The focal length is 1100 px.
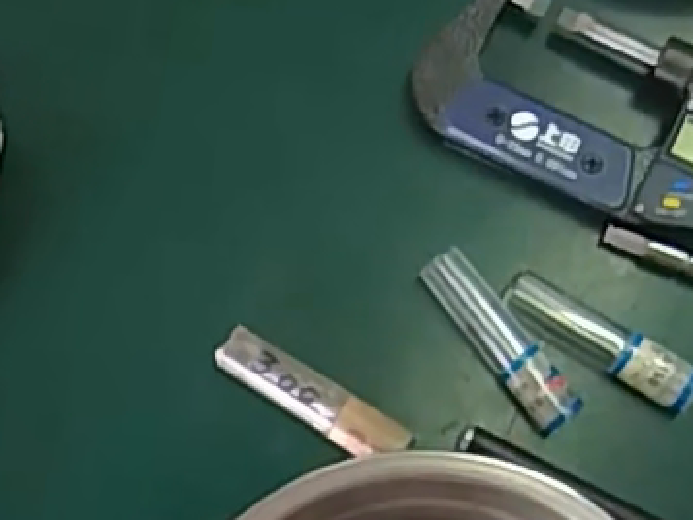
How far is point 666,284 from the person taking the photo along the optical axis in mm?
311

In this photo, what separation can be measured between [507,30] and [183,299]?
0.405ft

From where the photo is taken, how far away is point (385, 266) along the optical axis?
1.036 feet

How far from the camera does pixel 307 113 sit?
325 millimetres

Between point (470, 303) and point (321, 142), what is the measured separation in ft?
0.215

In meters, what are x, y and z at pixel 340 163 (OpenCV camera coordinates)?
(-0.002, -0.028, 0.323)

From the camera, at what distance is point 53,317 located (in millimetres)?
315

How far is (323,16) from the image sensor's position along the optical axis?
330 millimetres

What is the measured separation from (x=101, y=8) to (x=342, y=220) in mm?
96

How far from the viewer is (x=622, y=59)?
0.318 metres

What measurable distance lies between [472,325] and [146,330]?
9.2cm

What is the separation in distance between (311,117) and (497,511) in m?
0.128

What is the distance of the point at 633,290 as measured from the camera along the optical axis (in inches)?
12.28

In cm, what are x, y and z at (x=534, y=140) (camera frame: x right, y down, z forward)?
(5.3, -3.3, 30.5)

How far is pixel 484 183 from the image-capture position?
321mm

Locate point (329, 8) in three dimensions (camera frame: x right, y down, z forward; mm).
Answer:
(-5, -75, 329)

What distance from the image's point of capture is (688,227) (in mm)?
298

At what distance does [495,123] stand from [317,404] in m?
0.093
